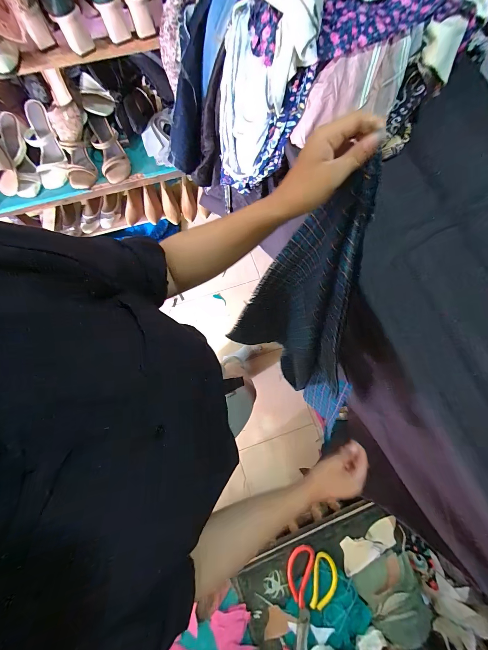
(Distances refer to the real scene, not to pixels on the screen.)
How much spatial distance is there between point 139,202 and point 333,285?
1.17 metres

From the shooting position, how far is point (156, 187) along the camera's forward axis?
1.20 meters

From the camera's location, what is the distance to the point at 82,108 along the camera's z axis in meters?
0.76

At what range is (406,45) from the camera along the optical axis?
0.44m

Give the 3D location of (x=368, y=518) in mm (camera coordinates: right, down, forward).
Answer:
(303, 472, 610)

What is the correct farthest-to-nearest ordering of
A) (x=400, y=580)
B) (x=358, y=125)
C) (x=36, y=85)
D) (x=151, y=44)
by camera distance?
(x=36, y=85), (x=151, y=44), (x=400, y=580), (x=358, y=125)

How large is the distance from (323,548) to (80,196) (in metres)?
1.22

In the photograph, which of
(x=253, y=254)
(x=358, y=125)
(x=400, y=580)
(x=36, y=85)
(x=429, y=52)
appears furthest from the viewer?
(x=253, y=254)

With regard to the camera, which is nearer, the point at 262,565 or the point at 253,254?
the point at 262,565

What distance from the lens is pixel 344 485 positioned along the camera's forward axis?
391mm

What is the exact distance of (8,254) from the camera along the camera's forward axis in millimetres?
181

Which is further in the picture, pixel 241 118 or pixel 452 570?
pixel 452 570

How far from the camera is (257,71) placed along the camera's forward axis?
0.46m

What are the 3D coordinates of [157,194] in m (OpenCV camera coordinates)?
(-0.419, -0.633, 1.220)

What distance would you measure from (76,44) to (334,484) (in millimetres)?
1079

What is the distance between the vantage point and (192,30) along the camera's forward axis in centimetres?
51.2

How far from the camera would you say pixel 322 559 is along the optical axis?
586 mm

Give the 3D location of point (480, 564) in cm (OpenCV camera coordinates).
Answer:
(40.8, 41.4, 43.3)

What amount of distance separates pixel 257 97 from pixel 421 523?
0.94m

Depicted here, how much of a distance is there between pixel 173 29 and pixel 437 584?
52.14 inches

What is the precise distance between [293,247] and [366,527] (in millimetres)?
677

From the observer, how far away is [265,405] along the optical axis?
1.21m
